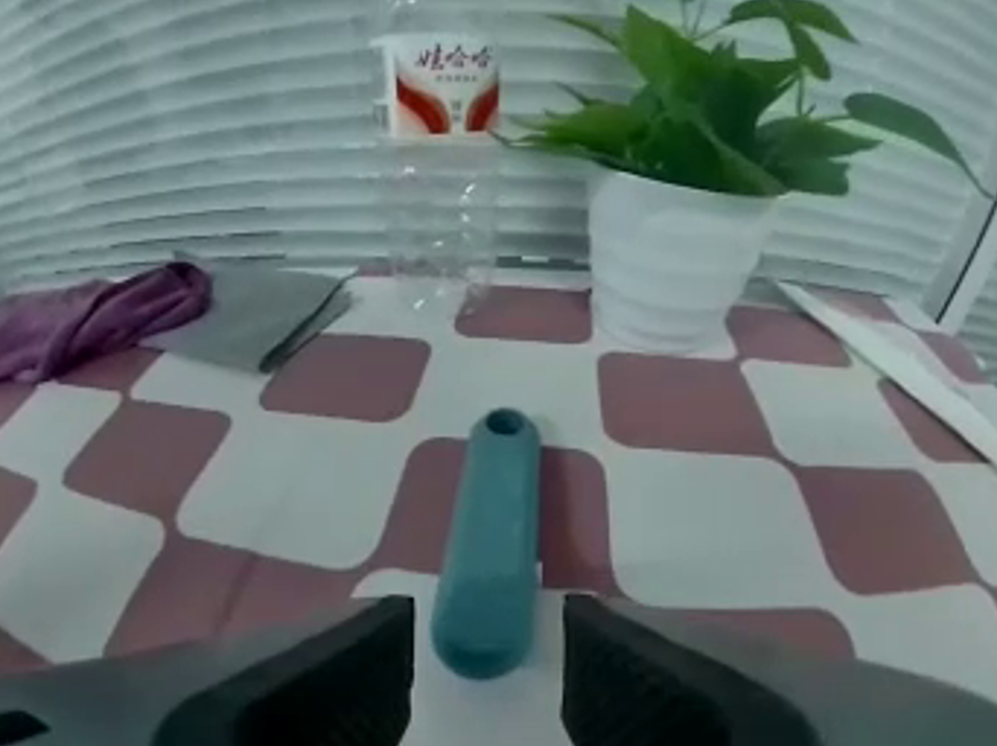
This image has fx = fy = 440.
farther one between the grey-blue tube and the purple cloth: purple cloth
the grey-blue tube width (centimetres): 2.8
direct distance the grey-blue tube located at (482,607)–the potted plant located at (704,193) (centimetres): 17.9
